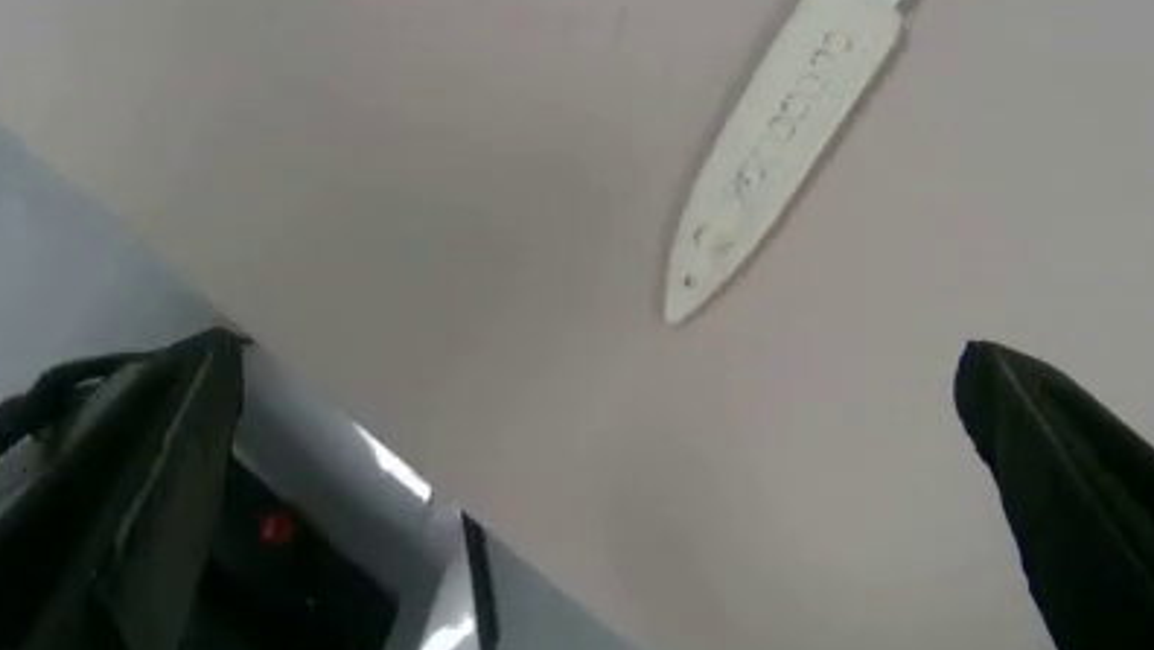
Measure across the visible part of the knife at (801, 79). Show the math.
Physical span ≈ 3.1 cm
Endpoints: (764, 55), (849, 110)
Span in pixels = √((849 − 764)² + (110 − 55)²) = 101 px
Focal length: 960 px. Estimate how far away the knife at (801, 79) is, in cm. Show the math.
Depth = focal length × physical span ÷ span in pixels = 960 × 3.1 ÷ 101 = 29.5 cm
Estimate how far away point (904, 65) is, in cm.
29.1
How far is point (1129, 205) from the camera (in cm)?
28.3
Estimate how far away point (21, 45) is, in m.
0.31
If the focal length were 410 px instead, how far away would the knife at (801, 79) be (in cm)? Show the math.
Depth = focal length × physical span ÷ span in pixels = 410 × 3.1 ÷ 101 = 12.6 cm
